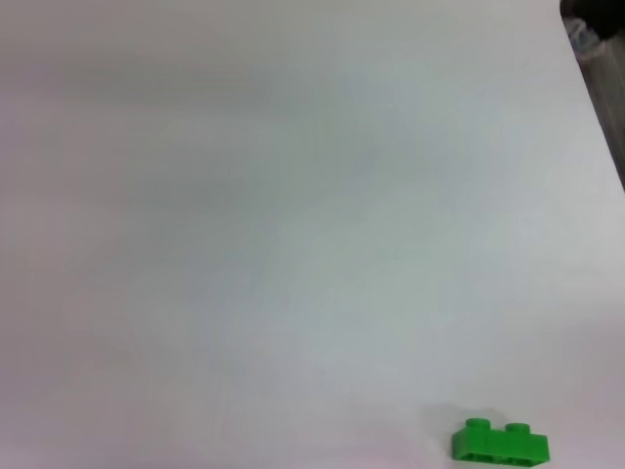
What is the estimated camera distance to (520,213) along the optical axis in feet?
0.927

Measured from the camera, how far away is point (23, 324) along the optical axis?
0.746ft

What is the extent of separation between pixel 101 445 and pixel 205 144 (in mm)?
137

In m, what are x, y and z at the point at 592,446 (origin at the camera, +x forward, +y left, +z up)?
(0.233, -0.111, -0.081)

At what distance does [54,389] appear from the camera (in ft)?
0.715

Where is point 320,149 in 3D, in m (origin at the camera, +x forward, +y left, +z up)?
(0.285, -0.007, 0.043)

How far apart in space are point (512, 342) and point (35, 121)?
23.0 cm

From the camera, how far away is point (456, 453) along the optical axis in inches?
8.75

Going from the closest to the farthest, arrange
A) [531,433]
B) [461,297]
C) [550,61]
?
[531,433] → [461,297] → [550,61]

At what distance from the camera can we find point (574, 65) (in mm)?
338

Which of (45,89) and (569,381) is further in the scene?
(45,89)

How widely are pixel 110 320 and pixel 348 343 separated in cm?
9.4

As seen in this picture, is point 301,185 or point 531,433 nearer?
point 531,433

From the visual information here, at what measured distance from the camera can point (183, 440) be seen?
0.215 meters

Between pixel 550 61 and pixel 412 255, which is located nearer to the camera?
pixel 412 255

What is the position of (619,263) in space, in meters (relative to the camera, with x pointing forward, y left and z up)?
(0.276, -0.144, -0.011)

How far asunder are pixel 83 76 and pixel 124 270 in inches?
4.15

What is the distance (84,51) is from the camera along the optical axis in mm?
294

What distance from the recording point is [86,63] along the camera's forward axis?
0.291 metres

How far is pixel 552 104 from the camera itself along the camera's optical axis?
32.1 centimetres

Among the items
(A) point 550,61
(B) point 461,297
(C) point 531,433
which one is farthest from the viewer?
(A) point 550,61

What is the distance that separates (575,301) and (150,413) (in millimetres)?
184

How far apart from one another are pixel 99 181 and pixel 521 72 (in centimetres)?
22.9
